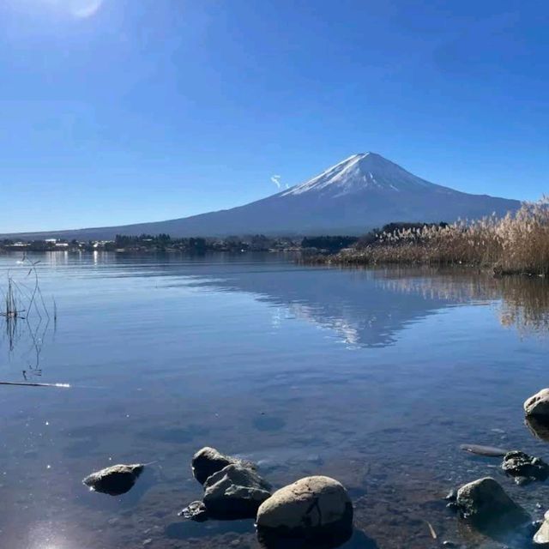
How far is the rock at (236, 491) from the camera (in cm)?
304.9
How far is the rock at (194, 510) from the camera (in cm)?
301.0
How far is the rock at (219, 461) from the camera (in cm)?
339.7
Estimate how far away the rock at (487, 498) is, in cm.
295.1
